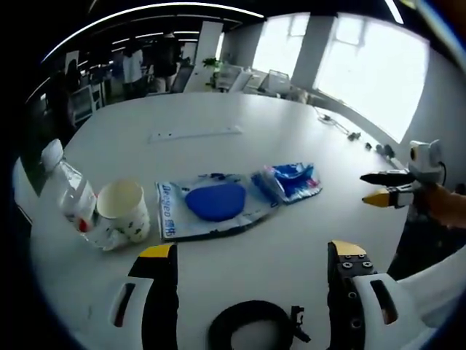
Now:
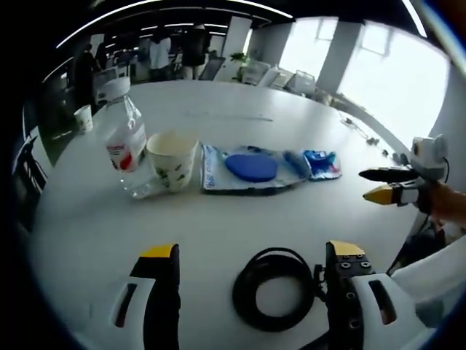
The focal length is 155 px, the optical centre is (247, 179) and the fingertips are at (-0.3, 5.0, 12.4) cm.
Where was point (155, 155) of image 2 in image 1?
[104, 217]
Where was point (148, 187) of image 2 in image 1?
[114, 238]
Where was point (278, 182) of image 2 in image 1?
[245, 217]
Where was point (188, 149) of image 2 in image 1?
[134, 206]
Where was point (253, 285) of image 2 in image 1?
[227, 333]
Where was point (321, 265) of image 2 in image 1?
[298, 306]
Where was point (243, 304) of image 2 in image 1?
[218, 349]
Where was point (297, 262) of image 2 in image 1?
[271, 306]
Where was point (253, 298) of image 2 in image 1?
[229, 345]
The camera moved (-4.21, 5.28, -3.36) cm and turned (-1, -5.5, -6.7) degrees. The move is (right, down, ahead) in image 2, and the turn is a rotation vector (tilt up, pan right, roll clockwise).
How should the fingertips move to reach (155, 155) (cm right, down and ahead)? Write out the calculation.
In image 1: (104, 217)
Lens distortion: too large to triangulate
Depth ≈ 16.8 cm
Right of the camera ≈ -11.6 cm
Down from the camera ≈ -3.1 cm
From the fingertips = (right, down, depth) − fingertips = (-11.6, -3.1, 16.8) − (-0.3, 5.0, 12.4) = (-11.3, -8.1, 4.4) cm
Is that point where the fingertips would close? no
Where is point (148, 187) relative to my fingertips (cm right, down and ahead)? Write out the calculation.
In image 1: (114, 238)
Lens distortion: too large to triangulate
Depth ≈ 20.6 cm
Right of the camera ≈ -15.6 cm
Down from the camera ≈ 1.2 cm
From the fingertips = (right, down, depth) − fingertips = (-15.6, 1.2, 20.6) − (-0.3, 5.0, 12.4) = (-15.3, -3.8, 8.2) cm
Is that point where the fingertips would close? no
